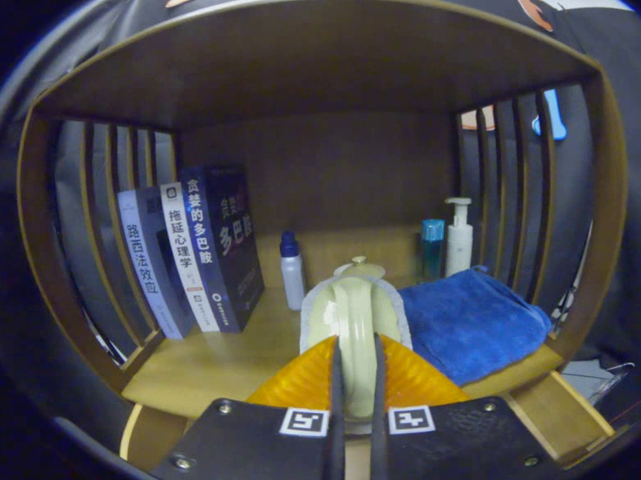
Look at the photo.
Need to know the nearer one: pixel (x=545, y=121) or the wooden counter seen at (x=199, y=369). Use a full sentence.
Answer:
Pixel (x=545, y=121) and the wooden counter seen at (x=199, y=369) differ in depth, and the closer of them is pixel (x=545, y=121).
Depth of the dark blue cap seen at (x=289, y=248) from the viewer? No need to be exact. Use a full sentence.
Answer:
The camera sees the dark blue cap seen at (x=289, y=248) at a depth of 40 centimetres.
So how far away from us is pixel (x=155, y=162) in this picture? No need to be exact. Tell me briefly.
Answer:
The depth of pixel (x=155, y=162) is 36 centimetres.
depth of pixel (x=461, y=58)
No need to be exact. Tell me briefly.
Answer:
The distance from the camera to pixel (x=461, y=58) is 17 centimetres.
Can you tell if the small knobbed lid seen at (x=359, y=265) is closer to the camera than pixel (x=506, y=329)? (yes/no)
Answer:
no
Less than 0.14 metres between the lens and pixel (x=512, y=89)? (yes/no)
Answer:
no
